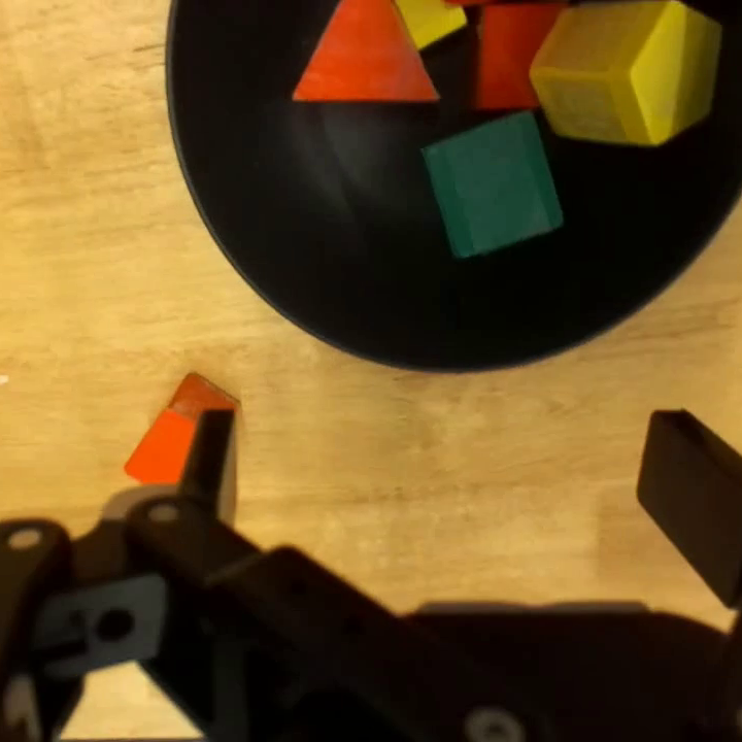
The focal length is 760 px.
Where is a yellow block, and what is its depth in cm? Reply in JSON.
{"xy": [631, 53], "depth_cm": 21.2}
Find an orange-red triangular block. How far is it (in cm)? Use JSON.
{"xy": [365, 65], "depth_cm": 23.8}
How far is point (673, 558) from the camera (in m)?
0.342
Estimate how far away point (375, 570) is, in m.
0.359
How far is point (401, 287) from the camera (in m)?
0.279
